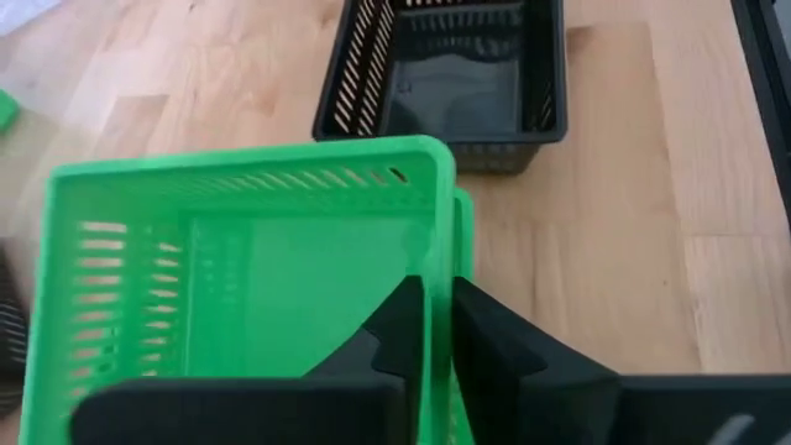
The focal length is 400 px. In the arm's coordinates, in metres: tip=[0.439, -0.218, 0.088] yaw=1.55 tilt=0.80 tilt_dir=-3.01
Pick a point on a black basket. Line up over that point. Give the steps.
Black basket: pixel (446, 72)
Where the gripper would land: (450, 347)
Offset right in the image ≈ 0.007 m
Offset up in the image ≈ 0.166 m
Image right, in the arm's axes = (cos(yaw), sin(yaw)) = (cos(1.55), sin(1.55)) = (0.021, 1.000)
Image up, in the arm's axes = (-sin(yaw), cos(yaw)) = (-1.000, 0.021)
Move = offset right × image right + offset up × image up = 0.007 × (0.021, 1.000) + 0.166 × (-1.000, 0.021) = (-0.166, 0.010) m
New position = tip + move = (0.439, -0.218) + (-0.166, 0.010) = (0.273, -0.208) m
Length of the move = √((-0.166)² + 0.010²) = 0.166 m
Lined up to begin with (within 0.02 m)? 0.166 ≥ 0.02, so no
